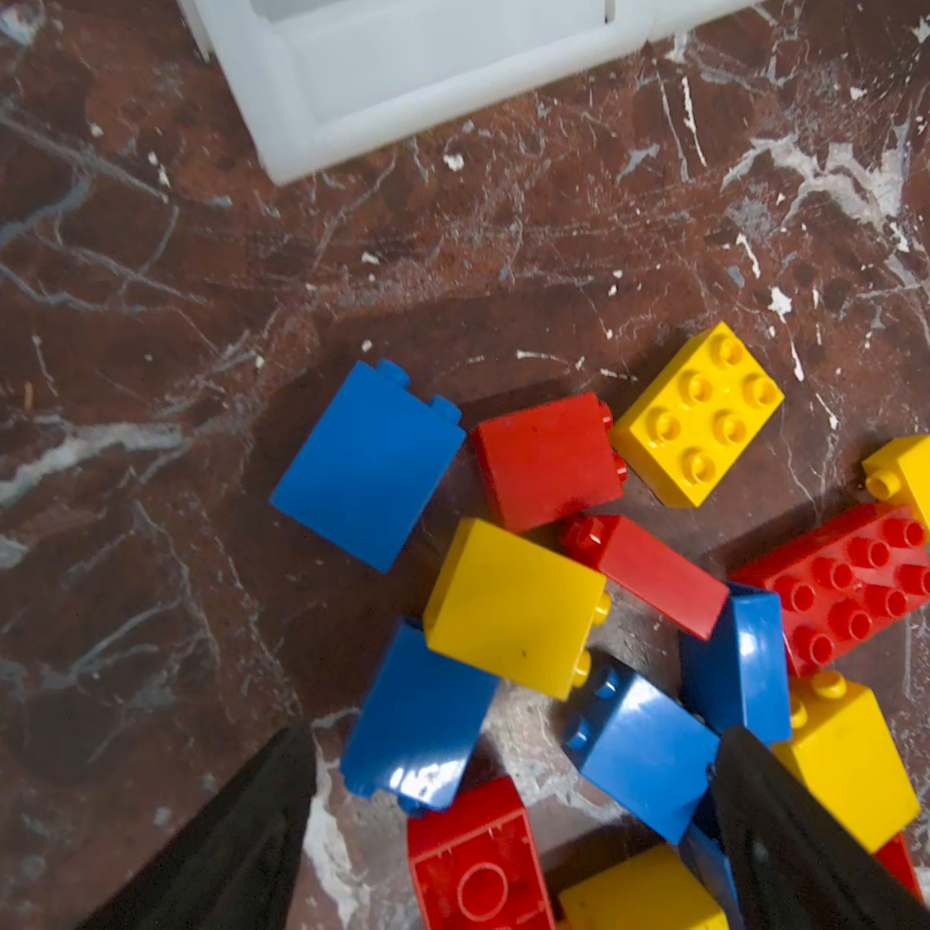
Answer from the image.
1. If you rotated the image a full 360 degrees, which side of the blue brick seen at [376, 455] would the yellow brick seen at [681, 435] be on, right or left?
right
2. Listing the small red lego seen at [607, 544] and the blue brick seen at [376, 455] by position from left to right, someone accidentally reversed the order. Which ended up last, the blue brick seen at [376, 455] or the small red lego seen at [607, 544]?
the blue brick
3. Hit the small red lego seen at [607, 544] sideways toward the nearest side edge of the frame. Which way is that, right or left?
right
